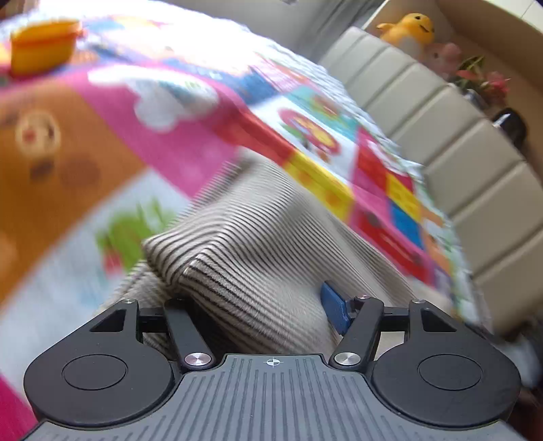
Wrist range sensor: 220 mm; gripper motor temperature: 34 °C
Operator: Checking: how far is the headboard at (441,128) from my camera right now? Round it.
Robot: 65 cm
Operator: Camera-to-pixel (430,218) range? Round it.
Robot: 50 cm
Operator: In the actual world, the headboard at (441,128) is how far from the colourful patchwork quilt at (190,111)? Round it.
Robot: 78 cm
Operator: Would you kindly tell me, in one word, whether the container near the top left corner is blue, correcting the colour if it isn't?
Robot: Orange
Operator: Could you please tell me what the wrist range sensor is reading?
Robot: The wrist range sensor reads 220 mm.
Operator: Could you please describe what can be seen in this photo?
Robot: A crumpled greyish piece of soft material is in the middle of the view, behind a black device with round knobs at the bottom edge. Beneath and behind it is a bright, multicoloured patchwork cover with an orange-yellow container at the top left. A pale padded panel runs along the right, with small toy-like items near the top.
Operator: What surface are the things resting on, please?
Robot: A colourful patchwork quilt
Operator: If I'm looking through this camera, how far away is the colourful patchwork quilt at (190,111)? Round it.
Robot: 26 cm
